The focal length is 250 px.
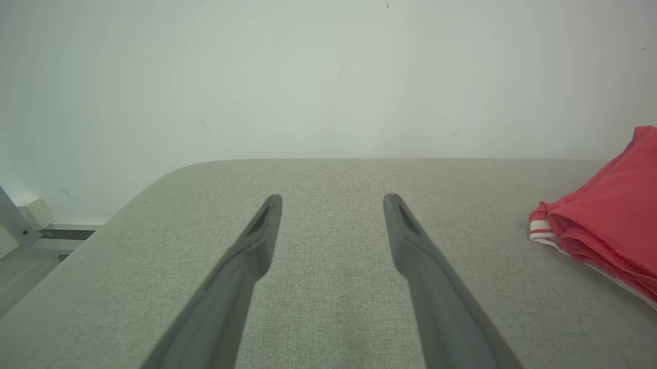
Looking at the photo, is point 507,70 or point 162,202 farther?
point 507,70

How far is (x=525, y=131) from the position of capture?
573mm

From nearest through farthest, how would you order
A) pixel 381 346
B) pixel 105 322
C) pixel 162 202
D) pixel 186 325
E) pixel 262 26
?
1. pixel 186 325
2. pixel 381 346
3. pixel 105 322
4. pixel 162 202
5. pixel 262 26

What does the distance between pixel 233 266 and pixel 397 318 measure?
15.3cm

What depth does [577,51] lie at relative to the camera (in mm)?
487

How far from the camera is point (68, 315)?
19.9 centimetres

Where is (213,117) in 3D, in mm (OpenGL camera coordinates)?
(-266, 180, -573)

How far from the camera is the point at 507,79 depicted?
0.519 m

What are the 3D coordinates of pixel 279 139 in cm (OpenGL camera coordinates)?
(-11.8, 13.4, -59.5)

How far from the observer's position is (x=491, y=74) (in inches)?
20.30

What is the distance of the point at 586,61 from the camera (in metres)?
0.496

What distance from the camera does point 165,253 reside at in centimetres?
25.2

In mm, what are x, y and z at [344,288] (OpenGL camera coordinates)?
(13, -78, -207)

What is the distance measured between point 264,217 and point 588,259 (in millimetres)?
282

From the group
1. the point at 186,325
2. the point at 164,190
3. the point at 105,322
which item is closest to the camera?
the point at 186,325

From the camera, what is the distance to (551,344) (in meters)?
0.166

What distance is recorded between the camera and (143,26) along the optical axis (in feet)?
1.596

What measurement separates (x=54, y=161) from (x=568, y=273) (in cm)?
106.5

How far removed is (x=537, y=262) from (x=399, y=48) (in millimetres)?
454

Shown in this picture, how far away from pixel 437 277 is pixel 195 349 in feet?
0.208

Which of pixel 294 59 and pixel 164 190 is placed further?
pixel 294 59

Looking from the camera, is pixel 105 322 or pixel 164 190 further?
pixel 164 190

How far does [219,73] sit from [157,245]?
1.355 feet
